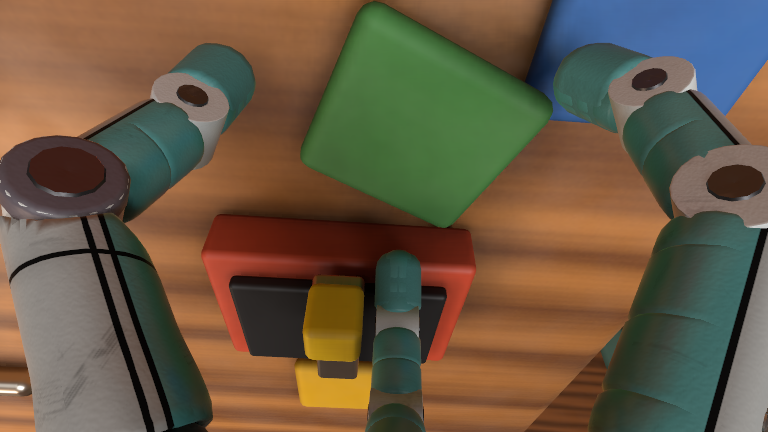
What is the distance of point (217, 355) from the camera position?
25.8cm

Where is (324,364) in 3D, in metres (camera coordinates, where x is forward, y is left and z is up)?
(0.188, 0.025, -0.064)

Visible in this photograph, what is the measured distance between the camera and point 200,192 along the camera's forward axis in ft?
0.530

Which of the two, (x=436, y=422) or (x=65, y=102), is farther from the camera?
(x=436, y=422)

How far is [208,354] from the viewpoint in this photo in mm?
257

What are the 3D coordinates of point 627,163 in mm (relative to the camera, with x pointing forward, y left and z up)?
(149, -83, 18)

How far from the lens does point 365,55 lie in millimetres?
108

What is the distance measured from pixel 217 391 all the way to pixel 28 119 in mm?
218

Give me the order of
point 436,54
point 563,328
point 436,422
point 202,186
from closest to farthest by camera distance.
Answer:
point 436,54, point 202,186, point 563,328, point 436,422

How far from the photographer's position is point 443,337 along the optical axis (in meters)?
0.194

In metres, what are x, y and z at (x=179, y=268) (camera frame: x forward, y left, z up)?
(0.196, 0.091, -0.023)

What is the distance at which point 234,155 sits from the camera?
0.149 m

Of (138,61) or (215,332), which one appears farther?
(215,332)

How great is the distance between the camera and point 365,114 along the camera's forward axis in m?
0.121

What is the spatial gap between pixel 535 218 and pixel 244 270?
111 millimetres

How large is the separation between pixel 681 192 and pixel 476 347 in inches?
7.90

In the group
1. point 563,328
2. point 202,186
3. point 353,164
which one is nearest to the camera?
point 353,164

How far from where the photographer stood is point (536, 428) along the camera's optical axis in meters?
1.398

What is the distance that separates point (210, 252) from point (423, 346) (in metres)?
0.095

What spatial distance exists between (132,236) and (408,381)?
0.290 feet

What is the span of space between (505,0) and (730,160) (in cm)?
7.1

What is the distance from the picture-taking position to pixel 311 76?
0.127 meters

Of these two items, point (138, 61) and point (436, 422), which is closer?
point (138, 61)
